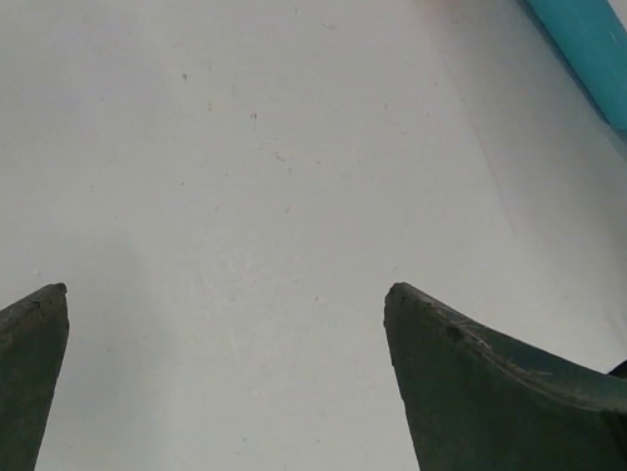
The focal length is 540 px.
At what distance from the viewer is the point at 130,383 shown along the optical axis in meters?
0.21

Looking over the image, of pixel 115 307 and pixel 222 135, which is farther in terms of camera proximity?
pixel 222 135

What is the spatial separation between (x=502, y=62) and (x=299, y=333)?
218mm

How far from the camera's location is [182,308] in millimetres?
231

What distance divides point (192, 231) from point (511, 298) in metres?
0.19

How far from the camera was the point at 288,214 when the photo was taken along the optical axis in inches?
10.36

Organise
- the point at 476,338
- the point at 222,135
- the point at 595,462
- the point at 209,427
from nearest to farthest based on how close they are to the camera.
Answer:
1. the point at 595,462
2. the point at 476,338
3. the point at 209,427
4. the point at 222,135

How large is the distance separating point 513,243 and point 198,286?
0.624ft

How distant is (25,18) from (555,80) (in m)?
0.32

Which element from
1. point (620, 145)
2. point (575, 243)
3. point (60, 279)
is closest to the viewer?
point (60, 279)

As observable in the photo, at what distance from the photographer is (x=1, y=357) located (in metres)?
0.10

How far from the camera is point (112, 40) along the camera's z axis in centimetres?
23.4

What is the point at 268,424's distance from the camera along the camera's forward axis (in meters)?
0.24

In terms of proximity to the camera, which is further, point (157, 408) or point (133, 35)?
point (133, 35)

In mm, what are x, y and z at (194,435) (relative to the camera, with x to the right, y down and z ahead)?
(-51, 85, 225)

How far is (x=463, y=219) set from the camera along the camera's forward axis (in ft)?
1.03

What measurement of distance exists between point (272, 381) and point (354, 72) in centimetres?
16.8

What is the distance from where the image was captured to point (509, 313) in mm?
319

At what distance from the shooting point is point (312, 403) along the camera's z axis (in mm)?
253

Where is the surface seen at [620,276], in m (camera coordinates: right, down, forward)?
(0.188, 0.025, 0.367)

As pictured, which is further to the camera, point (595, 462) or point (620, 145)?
point (620, 145)

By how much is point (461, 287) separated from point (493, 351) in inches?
8.33

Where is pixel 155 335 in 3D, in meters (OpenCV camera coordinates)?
(-0.068, 0.043, 0.223)
